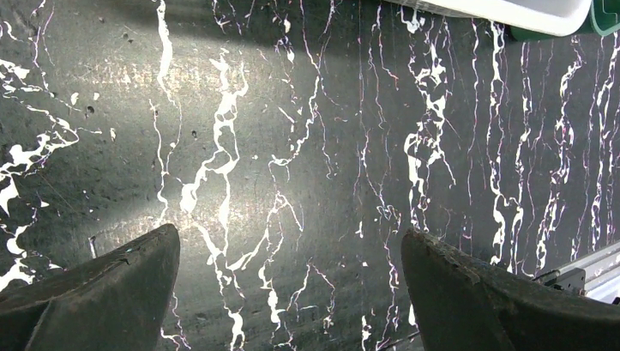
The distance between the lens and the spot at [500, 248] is 0.469 m.
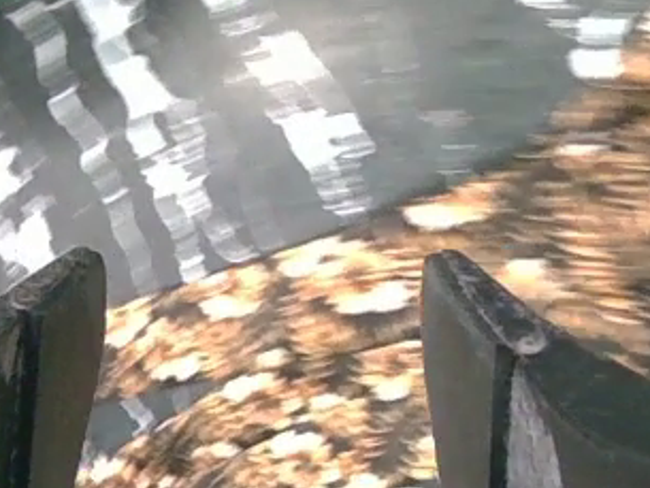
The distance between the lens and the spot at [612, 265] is 0.235 m.
